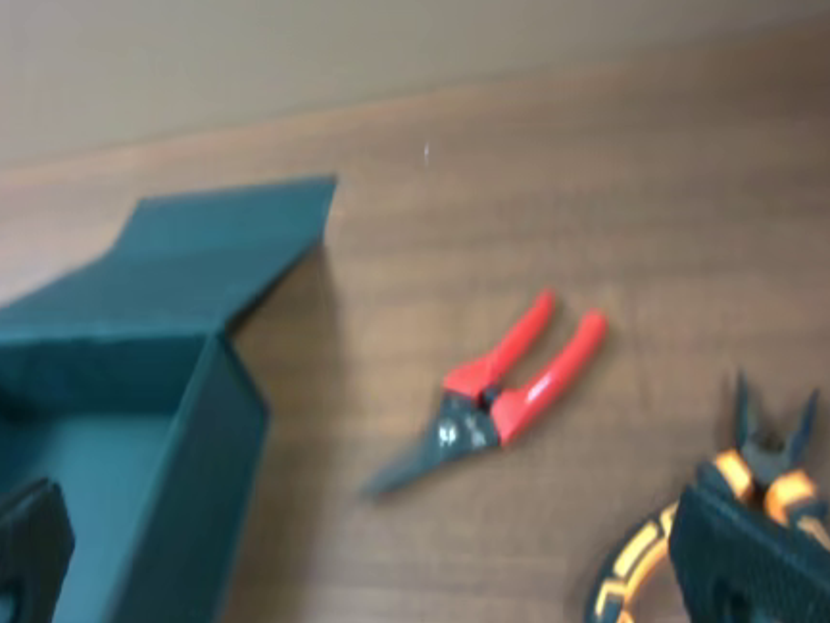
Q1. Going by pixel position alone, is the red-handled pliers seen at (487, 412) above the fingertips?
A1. Yes.

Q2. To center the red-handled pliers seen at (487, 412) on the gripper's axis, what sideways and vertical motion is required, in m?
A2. You'd move 0.060 metres to the right and 0.132 metres down.

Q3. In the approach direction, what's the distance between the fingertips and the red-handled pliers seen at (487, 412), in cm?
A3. 20.6 centimetres or so.

